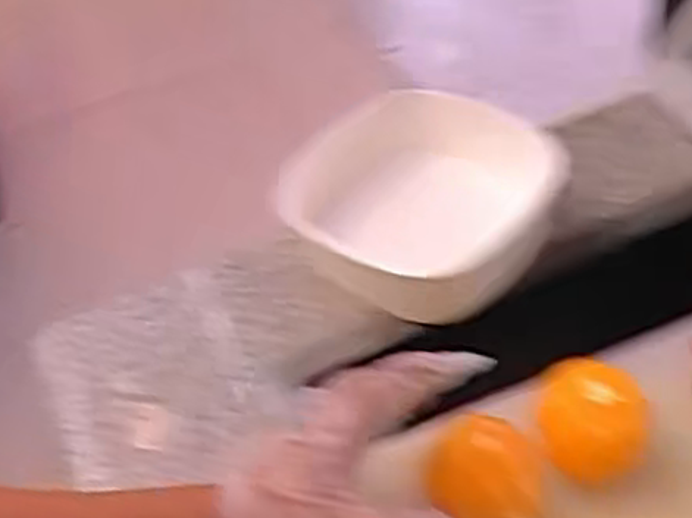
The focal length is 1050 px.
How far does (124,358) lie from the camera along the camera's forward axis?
0.70 m

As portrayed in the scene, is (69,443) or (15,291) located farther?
(15,291)

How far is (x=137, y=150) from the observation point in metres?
2.10

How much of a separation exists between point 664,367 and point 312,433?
0.25 metres

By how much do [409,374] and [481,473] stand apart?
0.08 m

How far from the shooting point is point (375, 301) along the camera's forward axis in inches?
27.09

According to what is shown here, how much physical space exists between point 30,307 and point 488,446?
1483mm

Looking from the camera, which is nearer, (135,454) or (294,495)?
(294,495)

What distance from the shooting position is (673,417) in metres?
0.61

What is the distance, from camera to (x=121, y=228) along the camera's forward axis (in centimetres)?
198.3

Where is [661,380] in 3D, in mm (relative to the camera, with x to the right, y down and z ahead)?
(192, 74, 636)

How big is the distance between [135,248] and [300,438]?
4.840ft

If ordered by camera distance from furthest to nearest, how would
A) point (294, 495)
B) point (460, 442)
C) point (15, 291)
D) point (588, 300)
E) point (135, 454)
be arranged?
point (15, 291)
point (588, 300)
point (135, 454)
point (460, 442)
point (294, 495)

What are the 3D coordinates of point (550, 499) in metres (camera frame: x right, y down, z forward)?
(0.109, 0.128, 0.560)

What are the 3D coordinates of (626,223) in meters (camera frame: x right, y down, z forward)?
(0.189, -0.024, 0.700)

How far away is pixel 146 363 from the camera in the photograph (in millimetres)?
693

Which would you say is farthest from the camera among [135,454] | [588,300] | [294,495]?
[588,300]

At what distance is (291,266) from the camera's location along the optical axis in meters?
0.72

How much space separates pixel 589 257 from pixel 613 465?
6.60 inches

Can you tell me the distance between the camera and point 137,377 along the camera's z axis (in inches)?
27.02

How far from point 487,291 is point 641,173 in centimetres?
15.3

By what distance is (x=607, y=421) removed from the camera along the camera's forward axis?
571mm

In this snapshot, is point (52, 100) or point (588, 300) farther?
point (52, 100)
